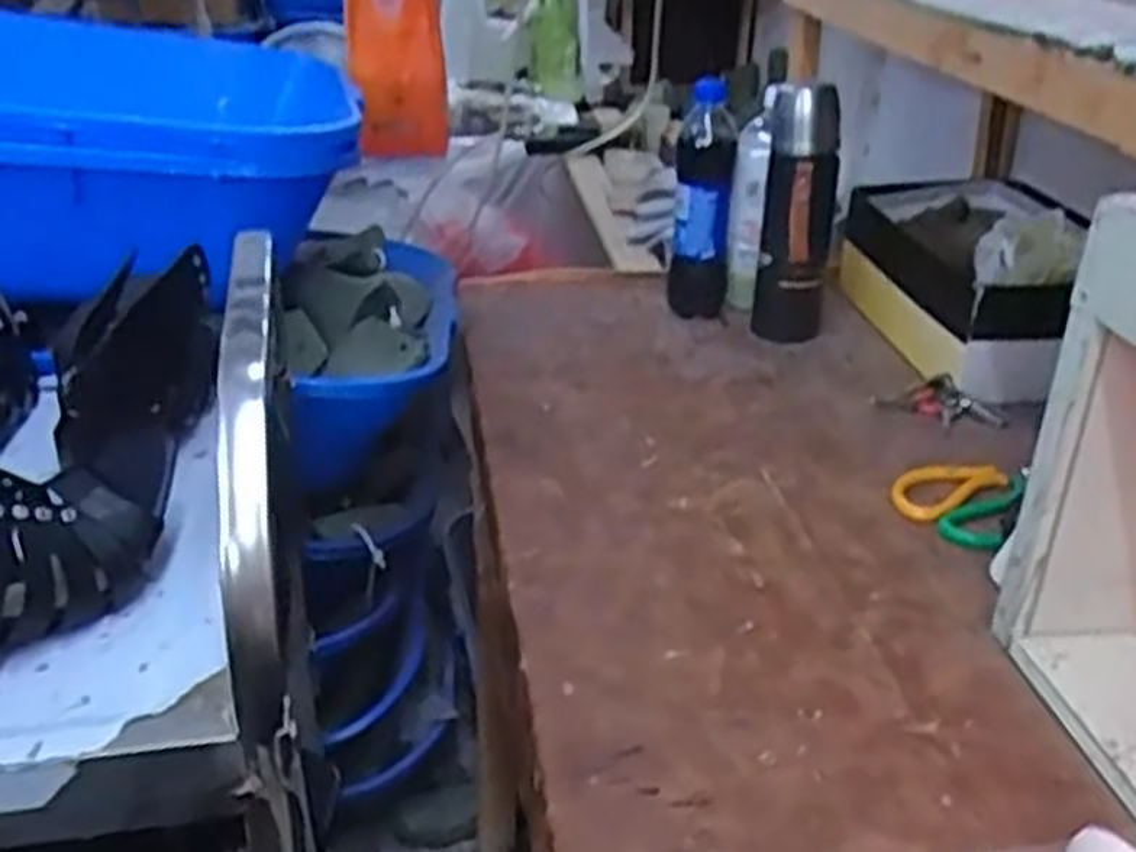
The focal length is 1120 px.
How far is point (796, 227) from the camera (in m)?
1.039
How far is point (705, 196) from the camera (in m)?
1.111
